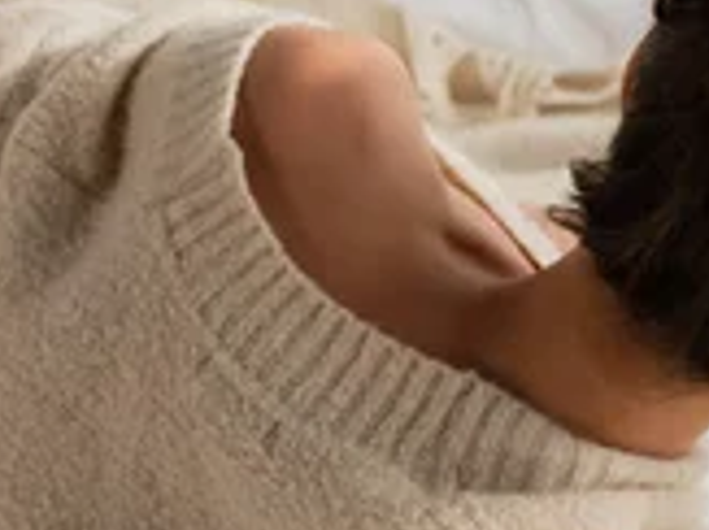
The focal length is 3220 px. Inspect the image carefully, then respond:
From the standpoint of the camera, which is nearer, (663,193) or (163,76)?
(663,193)

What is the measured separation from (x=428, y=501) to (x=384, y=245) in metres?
0.11

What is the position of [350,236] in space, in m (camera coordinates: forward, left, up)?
(1.12, 0.00, 0.01)

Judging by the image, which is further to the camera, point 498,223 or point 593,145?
point 593,145

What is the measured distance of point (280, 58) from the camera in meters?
1.16

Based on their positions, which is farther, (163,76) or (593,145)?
(593,145)

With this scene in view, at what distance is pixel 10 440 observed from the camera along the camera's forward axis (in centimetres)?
117

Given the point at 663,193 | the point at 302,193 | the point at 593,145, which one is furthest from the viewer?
the point at 593,145

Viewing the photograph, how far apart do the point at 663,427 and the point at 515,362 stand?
2.1 inches

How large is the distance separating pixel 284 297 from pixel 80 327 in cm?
9

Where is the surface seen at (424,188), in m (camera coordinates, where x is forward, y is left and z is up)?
(1.13, -0.02, 0.03)

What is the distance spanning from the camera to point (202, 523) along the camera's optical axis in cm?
113

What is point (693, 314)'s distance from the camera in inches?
38.5

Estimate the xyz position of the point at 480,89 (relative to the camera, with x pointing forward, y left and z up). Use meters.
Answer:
(2.10, -0.08, 0.11)

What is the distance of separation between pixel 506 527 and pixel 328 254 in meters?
0.13

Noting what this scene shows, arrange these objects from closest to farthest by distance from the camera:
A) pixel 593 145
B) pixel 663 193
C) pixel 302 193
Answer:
pixel 663 193
pixel 302 193
pixel 593 145

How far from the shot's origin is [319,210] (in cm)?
113

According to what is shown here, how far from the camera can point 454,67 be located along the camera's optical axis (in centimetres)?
210

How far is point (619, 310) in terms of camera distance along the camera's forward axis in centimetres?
101

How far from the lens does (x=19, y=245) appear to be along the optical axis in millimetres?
1178

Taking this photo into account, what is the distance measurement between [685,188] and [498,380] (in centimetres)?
15

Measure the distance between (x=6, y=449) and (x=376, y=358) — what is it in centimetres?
18

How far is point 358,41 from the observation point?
3.94 ft
